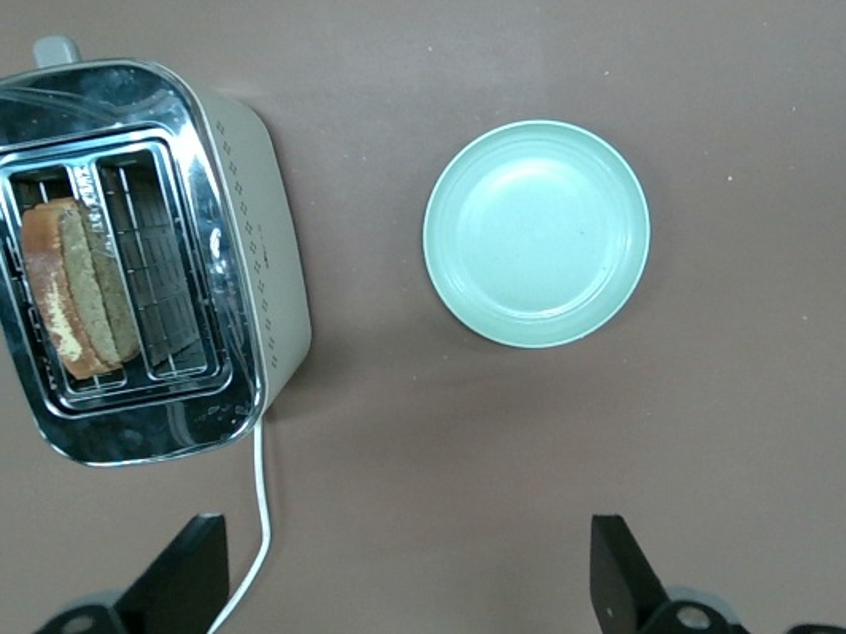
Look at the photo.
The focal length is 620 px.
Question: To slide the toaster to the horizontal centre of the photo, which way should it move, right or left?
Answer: right

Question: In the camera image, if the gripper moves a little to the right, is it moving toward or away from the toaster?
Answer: away from

